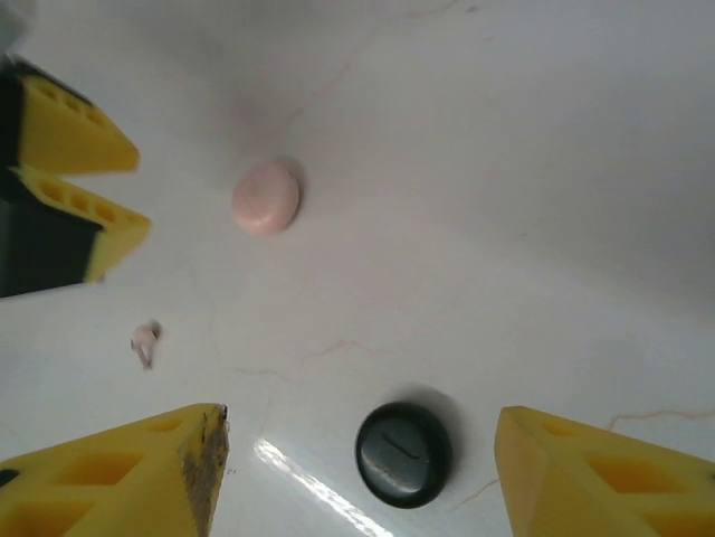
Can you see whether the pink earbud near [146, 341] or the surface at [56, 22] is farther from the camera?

surface at [56, 22]

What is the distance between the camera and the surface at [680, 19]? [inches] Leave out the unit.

8.1

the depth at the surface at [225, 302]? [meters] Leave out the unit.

0.307

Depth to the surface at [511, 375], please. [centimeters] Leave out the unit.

21.1

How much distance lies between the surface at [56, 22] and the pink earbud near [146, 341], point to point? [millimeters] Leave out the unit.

458

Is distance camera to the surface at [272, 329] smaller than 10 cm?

no

